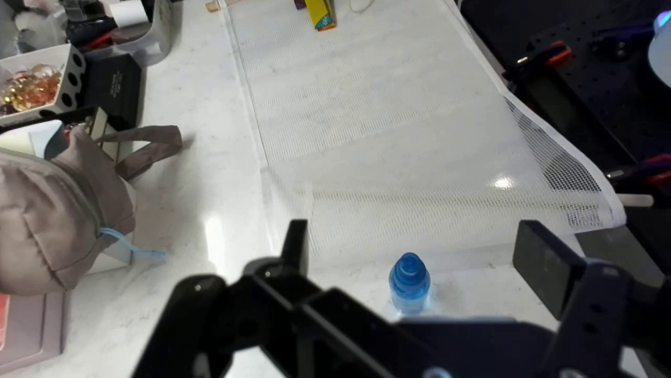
Which one's further back, point column 225, row 119 or point column 550, row 147? Use a full sentence.
Of the pair point column 225, row 119 and point column 550, row 147, the one farther out is point column 225, row 119.
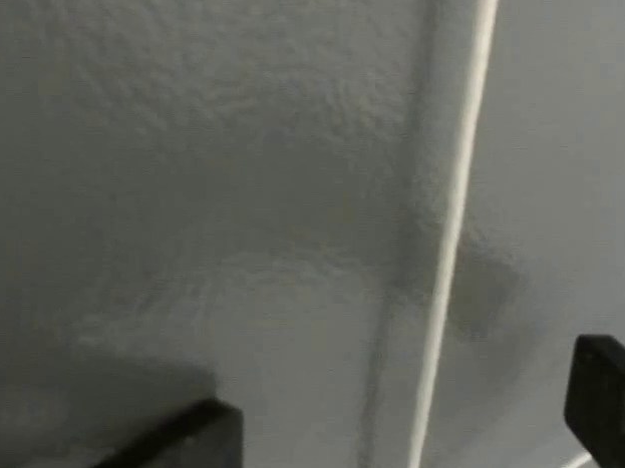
Which one's further back, point column 204, row 278 or point column 504, row 231? Use a full sentence.
Of the pair point column 204, row 278 and point column 504, row 231, the one farther out is point column 504, row 231.
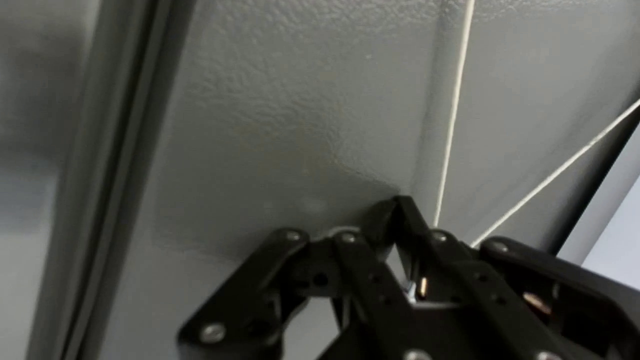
Which one's further back, point column 553, row 91 or point column 254, row 277? Use a full sentence.
Of the pair point column 553, row 91 and point column 254, row 277, the one farther out is point column 553, row 91.
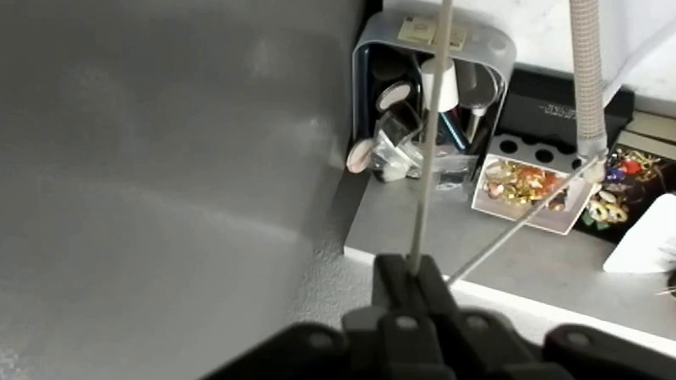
Which one's further back, point column 505, row 21 or point column 355, row 252? Use a full sentence.
Of the pair point column 505, row 21 and point column 355, row 252, the one farther out is point column 355, row 252.
